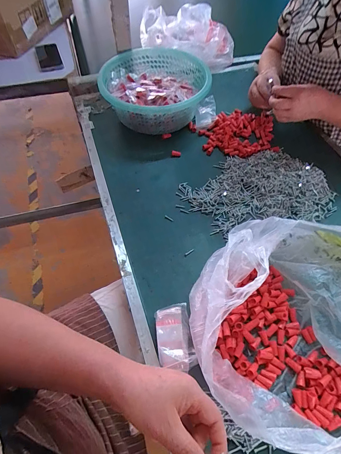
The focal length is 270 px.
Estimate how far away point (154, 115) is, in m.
0.663
